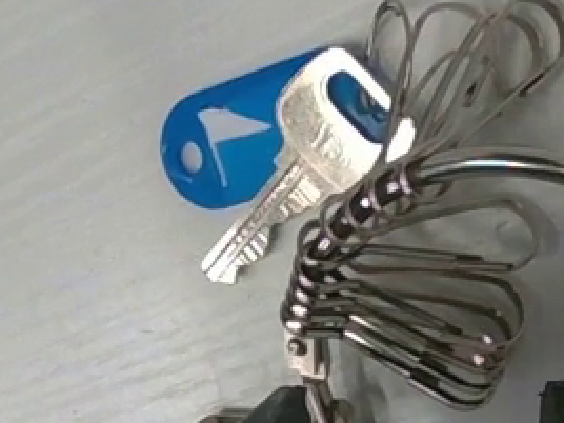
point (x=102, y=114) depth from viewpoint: 0.193 m
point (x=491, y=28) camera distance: 0.148 m
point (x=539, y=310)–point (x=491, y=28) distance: 0.048 m
